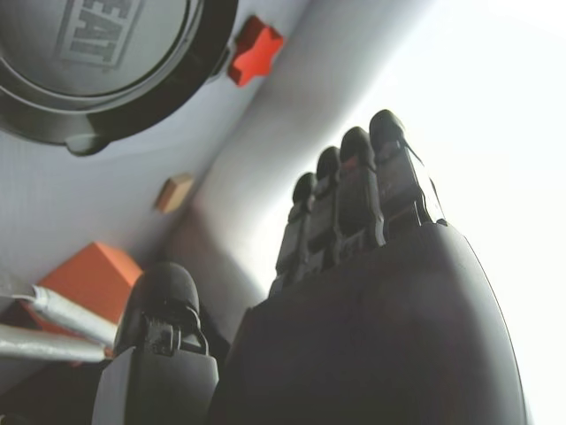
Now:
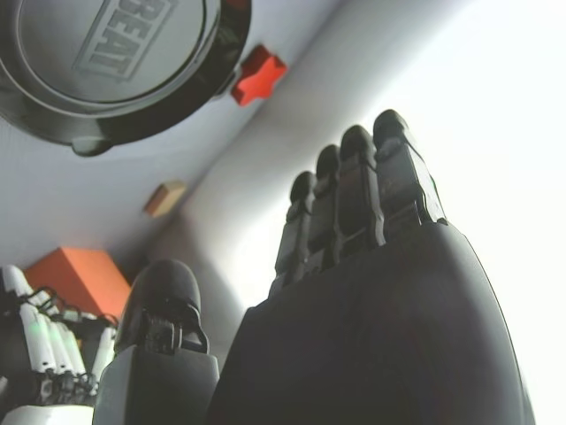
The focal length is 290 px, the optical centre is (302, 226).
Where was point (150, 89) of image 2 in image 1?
[141, 76]
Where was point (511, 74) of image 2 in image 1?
[535, 17]
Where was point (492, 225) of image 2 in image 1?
[521, 188]
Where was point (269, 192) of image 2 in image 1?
[279, 180]
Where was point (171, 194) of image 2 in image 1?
[179, 188]
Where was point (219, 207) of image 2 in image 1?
[230, 197]
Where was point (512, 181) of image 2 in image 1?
[542, 139]
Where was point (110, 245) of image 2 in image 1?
[127, 243]
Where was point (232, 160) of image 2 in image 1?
[237, 146]
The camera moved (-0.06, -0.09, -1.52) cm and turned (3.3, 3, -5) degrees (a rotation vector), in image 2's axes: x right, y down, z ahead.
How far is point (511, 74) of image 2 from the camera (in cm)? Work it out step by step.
Same point in image 1: (535, 17)
Lens distortion: too large to triangulate
Depth ≈ 27.7 cm
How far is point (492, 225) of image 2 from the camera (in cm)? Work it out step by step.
Same point in image 1: (521, 188)
Lens distortion: small
With the camera's turn undone = (521, 188) rotated by (-3.3, -3, 5) degrees = (499, 224)
Parallax in x = 499 - 492 = 7 px, too small to triangulate
Depth ≈ 34.0 cm
